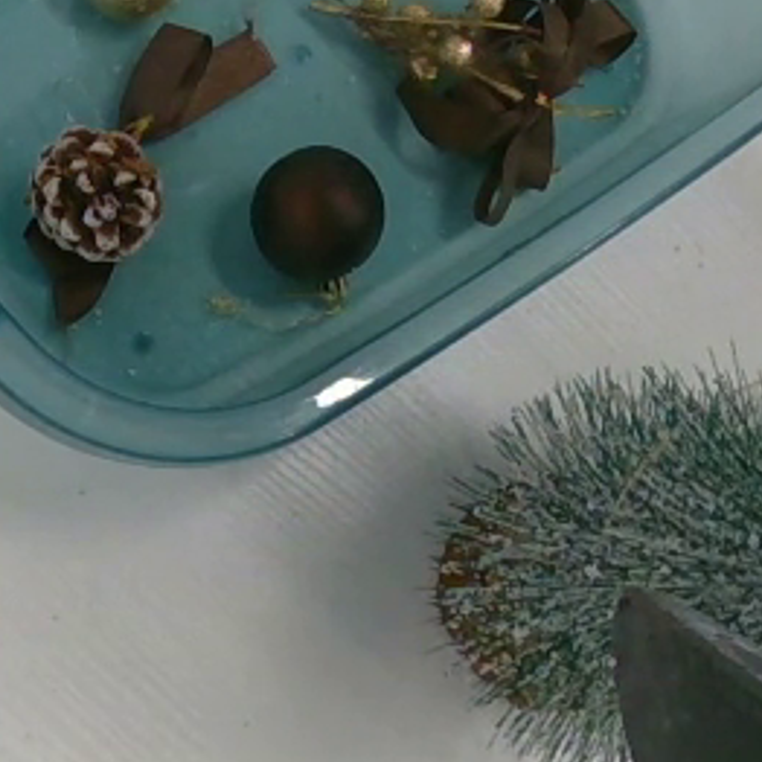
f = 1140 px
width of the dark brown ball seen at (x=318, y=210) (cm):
4.6
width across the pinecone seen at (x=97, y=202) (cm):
4.3
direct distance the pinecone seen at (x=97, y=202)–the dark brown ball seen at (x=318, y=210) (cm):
7.4
